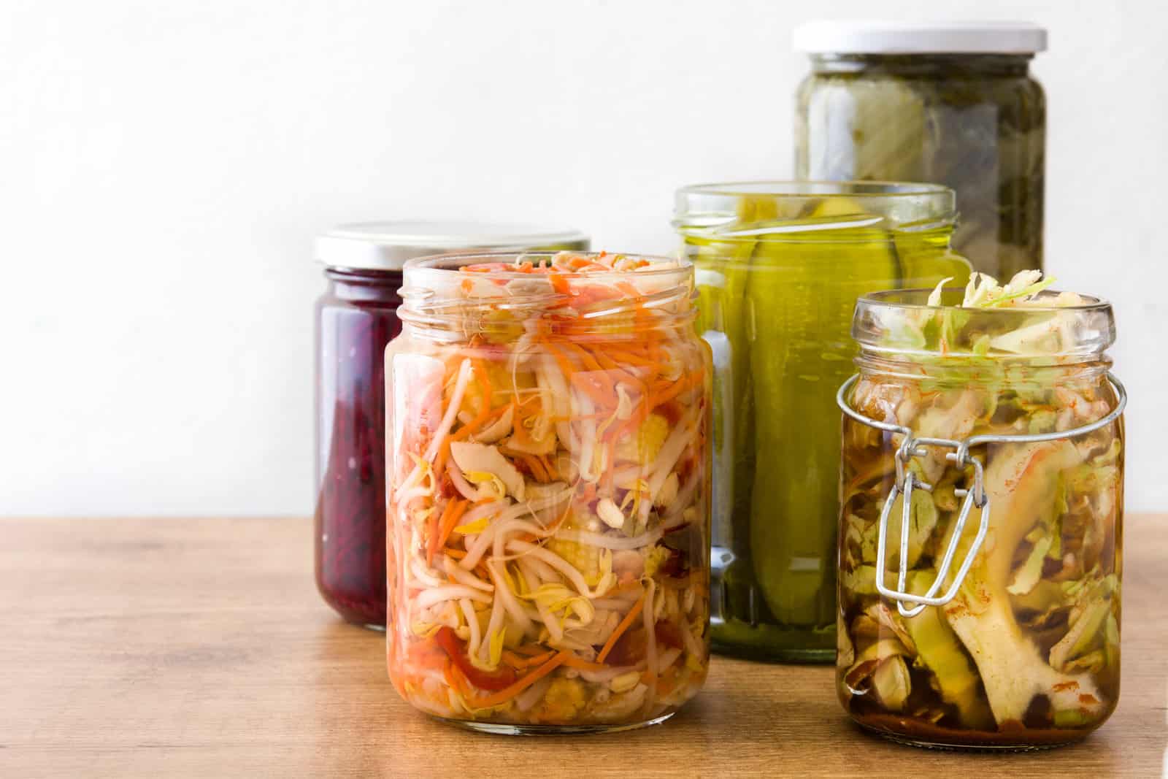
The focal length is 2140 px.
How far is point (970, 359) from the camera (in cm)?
59.3
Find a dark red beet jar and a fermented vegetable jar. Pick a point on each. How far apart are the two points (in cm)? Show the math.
Dark red beet jar: at (365, 387), depth ≈ 70.7 cm
Fermented vegetable jar: at (793, 379), depth ≈ 67.1 cm
Offset across the image ≈ 13.8 cm
Depth offset = 70.7 - 67.1 = 3.6 cm
Straight-line distance = √(offset across the image² + depth offset²) = √(13.8² + 3.6²) = 14.3 cm
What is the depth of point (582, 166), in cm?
89.8
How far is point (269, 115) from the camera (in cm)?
89.7
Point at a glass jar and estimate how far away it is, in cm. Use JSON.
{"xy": [550, 492], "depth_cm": 60.4}
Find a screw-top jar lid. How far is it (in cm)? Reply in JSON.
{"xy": [431, 242], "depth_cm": 69.0}
